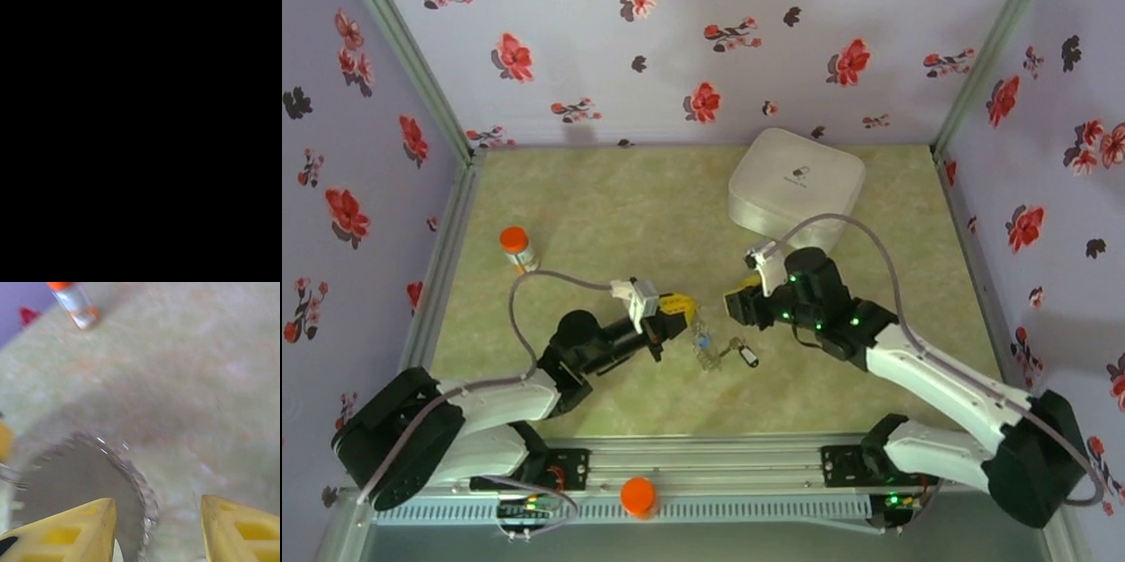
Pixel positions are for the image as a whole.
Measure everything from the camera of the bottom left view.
In the camera on the hand, the orange-capped vial at (71, 295) is how much up or down from the gripper center line (mm)? -> Up: 83 mm
Work out how far left or right the orange-capped vial at (71, 295) is from the claw. Give it in mm. -> Left: 148 mm
how much further forward from fingertips to the orange-capped vial at (71, 295)
Give it in mm. -> Approx. 408 mm
